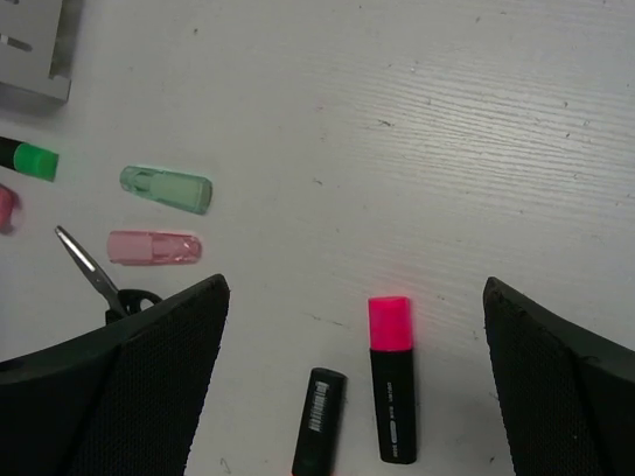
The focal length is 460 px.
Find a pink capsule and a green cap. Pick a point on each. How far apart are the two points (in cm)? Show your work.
Pink capsule: at (128, 246), depth ≈ 36.2 cm
Green cap: at (35, 161), depth ≈ 39.4 cm
Difference across the image ≈ 12.4 cm
Depth difference = 39.4 - 36.2 = 3.2 cm
Total distance = sqrt(difference across the image^2 + depth difference^2) = sqrt(12.4^2 + 3.2^2) = 12.8 cm
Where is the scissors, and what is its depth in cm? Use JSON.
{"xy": [125, 301], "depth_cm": 37.0}
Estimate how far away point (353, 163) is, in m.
0.31
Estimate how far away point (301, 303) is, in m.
0.32
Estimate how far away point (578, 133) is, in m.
0.26
